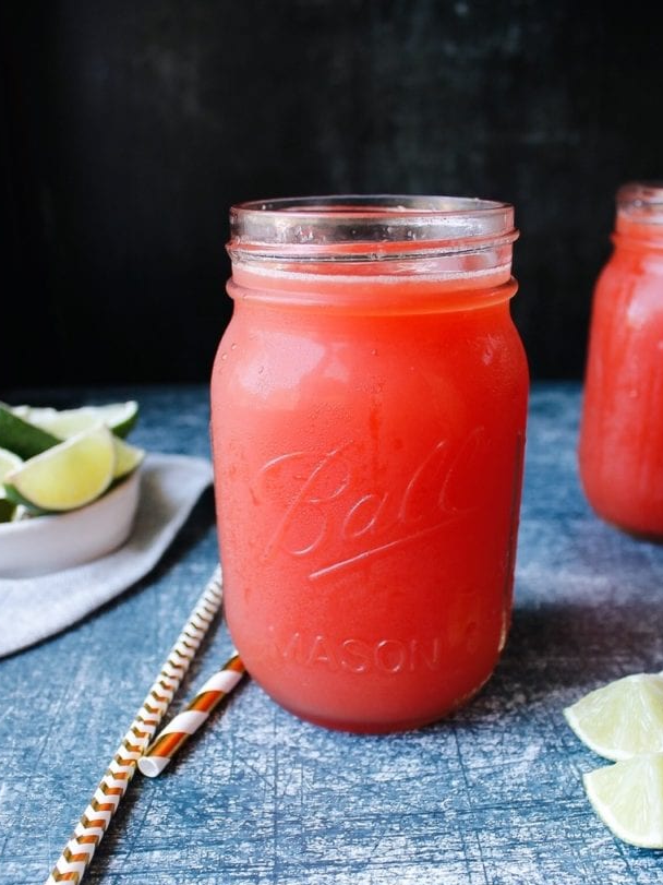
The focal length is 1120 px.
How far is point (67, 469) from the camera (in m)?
0.357
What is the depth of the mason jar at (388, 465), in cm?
27.1
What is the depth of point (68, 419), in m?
0.412
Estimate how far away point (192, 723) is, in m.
0.296
